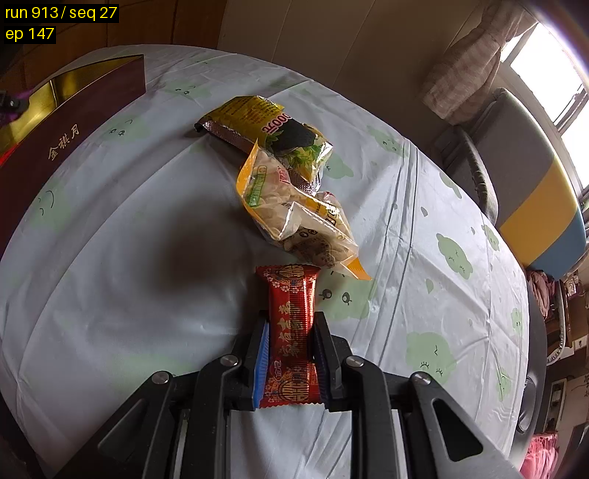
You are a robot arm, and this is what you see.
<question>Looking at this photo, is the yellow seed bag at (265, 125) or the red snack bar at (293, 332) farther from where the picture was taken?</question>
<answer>The yellow seed bag</answer>
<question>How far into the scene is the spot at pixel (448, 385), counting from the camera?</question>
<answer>5.3 inches</answer>
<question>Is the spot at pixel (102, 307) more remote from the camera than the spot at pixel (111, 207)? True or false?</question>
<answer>False</answer>
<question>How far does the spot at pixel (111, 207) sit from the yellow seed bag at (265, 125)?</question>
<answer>5.0 inches</answer>
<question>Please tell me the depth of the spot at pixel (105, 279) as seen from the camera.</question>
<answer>3.9 inches</answer>
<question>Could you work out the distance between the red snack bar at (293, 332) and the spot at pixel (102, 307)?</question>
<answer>4.2 inches</answer>
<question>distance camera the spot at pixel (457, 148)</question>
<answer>28.7 inches</answer>
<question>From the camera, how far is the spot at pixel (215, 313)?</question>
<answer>4.5 inches</answer>
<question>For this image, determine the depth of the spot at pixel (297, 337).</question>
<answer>4.1 inches</answer>
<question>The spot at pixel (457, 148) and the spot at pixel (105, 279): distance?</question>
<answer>46.6 inches</answer>
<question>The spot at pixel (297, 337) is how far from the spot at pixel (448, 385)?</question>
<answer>6.1 inches</answer>
